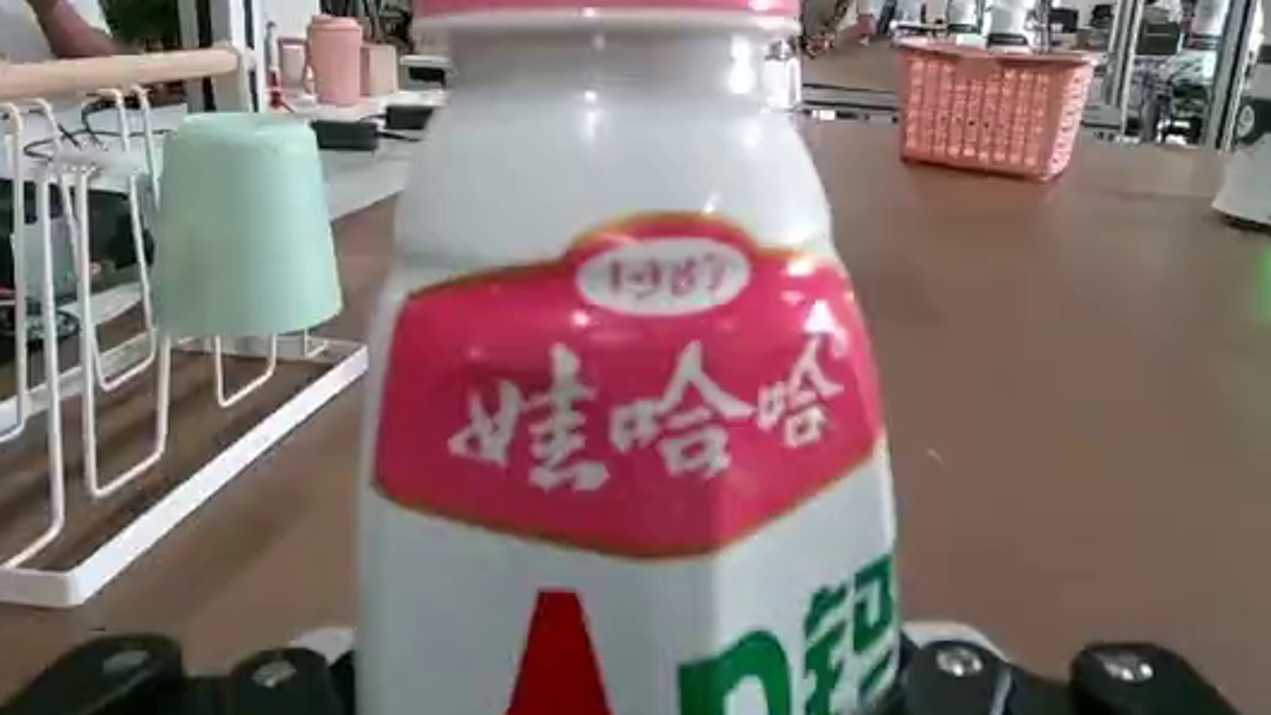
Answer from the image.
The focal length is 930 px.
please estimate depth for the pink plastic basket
133.7 cm.
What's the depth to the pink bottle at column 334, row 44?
161.9 cm.
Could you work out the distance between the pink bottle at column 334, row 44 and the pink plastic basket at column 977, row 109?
109.4 cm.
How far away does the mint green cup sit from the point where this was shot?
37.3 cm.
